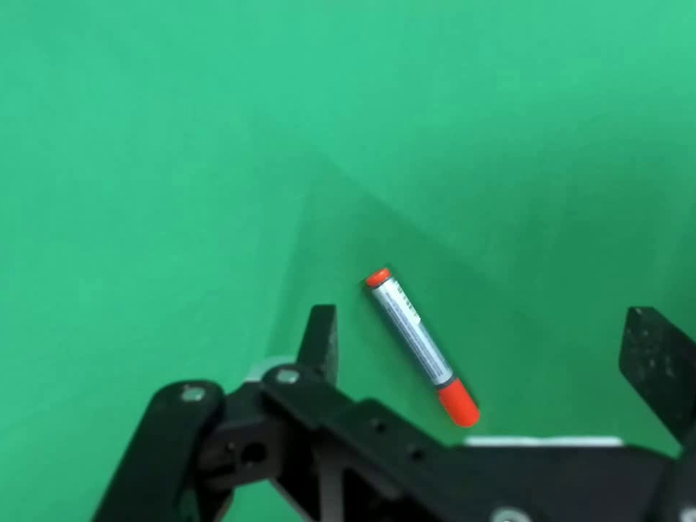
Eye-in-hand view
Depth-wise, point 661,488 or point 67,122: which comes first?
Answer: point 661,488
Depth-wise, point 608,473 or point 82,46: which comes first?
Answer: point 608,473
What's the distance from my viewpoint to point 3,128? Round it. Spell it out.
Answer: thirty-four centimetres
